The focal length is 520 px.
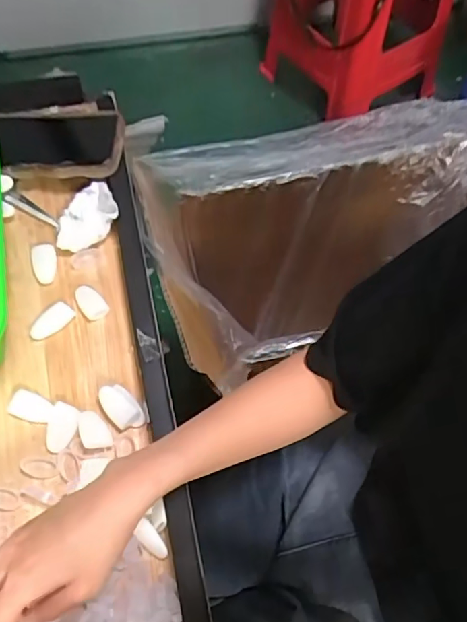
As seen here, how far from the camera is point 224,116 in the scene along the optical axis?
5.422 ft

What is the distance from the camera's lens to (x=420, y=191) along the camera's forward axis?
2.636 feet

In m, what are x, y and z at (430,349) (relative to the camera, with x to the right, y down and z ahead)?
(0.151, 0.032, 0.394)

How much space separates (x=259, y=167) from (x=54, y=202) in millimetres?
286

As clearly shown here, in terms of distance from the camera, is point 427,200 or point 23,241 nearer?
point 23,241

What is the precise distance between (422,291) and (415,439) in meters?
0.116

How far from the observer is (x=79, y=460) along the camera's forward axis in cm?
44.6

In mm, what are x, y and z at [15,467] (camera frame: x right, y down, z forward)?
(-194, 141, 446)

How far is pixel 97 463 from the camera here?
440 mm

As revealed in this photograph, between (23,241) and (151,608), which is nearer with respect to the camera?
(151,608)

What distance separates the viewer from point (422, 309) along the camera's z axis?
0.390 meters

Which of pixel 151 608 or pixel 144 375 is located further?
pixel 144 375

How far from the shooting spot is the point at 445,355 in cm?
39.0

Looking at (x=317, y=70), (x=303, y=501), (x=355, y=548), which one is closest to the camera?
(x=355, y=548)

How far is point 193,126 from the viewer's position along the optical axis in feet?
5.431

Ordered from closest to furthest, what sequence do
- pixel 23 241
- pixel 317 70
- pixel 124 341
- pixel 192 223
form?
pixel 124 341
pixel 23 241
pixel 192 223
pixel 317 70

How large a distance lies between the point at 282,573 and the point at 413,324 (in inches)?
10.66

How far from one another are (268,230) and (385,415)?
44.5 cm

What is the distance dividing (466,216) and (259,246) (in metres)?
0.463

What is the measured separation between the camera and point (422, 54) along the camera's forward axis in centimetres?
166.9

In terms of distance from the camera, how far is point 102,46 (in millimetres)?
2005

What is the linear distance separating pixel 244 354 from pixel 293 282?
0.350 meters

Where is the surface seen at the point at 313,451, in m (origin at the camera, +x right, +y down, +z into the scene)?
(0.086, 0.151, 0.527)
